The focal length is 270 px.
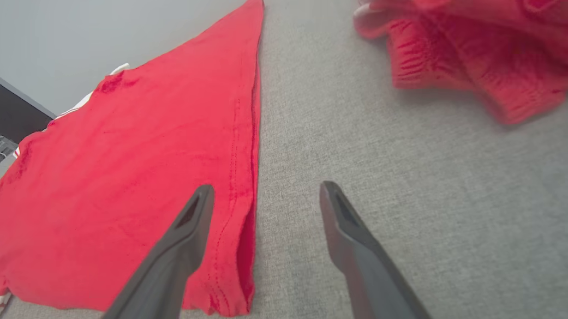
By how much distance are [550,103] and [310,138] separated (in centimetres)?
11.6

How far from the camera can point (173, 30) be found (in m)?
0.654

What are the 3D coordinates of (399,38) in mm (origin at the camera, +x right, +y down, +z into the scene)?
(59, -63, 144)

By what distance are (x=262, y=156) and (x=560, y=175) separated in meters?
0.149

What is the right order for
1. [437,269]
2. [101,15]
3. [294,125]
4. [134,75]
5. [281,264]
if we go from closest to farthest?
[437,269] → [281,264] → [294,125] → [134,75] → [101,15]

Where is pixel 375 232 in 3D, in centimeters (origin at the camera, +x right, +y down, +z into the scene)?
(4.5, 3.6, 13.6)

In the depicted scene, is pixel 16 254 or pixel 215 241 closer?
pixel 215 241

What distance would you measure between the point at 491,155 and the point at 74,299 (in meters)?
0.277

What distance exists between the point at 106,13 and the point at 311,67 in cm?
64.5

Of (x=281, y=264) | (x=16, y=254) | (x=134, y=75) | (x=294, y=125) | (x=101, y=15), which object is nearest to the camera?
(x=281, y=264)

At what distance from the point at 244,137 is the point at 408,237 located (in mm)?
120

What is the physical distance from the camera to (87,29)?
2.040ft

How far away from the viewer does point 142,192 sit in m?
0.208

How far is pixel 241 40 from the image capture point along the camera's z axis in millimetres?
279

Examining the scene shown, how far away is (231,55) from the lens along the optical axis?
270 mm

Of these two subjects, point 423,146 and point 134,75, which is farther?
point 134,75

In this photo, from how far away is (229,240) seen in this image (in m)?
0.142

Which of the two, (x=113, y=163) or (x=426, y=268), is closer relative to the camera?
(x=426, y=268)

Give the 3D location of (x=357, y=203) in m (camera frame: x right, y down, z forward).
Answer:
(0.038, 0.024, 0.146)

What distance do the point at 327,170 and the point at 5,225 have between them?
37.7 centimetres

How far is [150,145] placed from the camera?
9.44 inches

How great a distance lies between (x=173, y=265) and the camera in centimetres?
6.9

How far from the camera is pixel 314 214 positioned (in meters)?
0.151
